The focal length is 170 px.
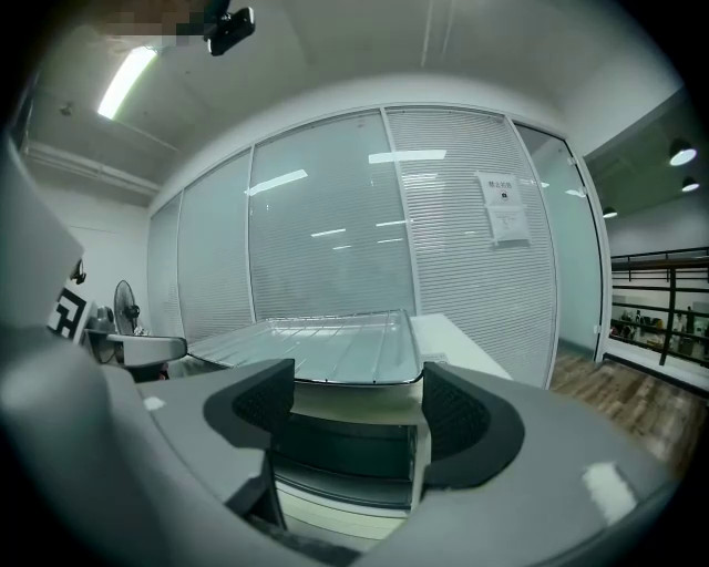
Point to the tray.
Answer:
(322, 349)

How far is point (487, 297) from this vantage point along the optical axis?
2.663 ft

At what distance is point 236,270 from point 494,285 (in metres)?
1.700

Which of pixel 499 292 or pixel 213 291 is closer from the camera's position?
pixel 499 292

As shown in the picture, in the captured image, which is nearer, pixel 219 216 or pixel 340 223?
pixel 340 223

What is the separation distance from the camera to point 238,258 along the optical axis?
1.066 meters

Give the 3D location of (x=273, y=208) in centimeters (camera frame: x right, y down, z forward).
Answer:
(-57.7, -49.9, 102.2)

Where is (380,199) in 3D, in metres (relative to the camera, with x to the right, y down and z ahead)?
(0.134, -0.474, 0.907)

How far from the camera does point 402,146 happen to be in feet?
2.884

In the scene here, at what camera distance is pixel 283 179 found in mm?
1012

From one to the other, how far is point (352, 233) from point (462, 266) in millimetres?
645

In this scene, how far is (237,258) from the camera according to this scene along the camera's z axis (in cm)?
106.8

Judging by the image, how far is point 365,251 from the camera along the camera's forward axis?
3.032ft

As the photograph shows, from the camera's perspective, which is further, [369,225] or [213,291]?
[213,291]

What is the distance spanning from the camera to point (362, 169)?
0.923 m

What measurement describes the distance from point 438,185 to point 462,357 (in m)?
1.031

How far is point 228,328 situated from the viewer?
1.097 metres

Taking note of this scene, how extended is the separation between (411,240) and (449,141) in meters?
0.776
